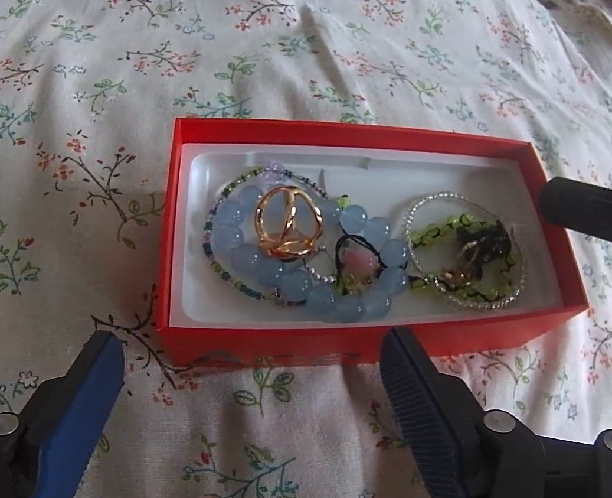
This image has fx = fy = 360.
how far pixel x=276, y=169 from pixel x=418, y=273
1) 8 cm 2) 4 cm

1

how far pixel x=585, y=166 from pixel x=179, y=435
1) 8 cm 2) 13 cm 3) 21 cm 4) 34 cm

4

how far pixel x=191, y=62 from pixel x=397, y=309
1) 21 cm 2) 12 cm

1

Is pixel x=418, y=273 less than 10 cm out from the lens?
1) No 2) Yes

1

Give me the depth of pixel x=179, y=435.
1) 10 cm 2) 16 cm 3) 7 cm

2

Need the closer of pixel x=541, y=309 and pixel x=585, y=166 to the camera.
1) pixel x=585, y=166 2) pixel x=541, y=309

2

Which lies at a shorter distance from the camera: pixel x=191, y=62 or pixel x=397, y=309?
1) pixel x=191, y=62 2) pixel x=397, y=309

2

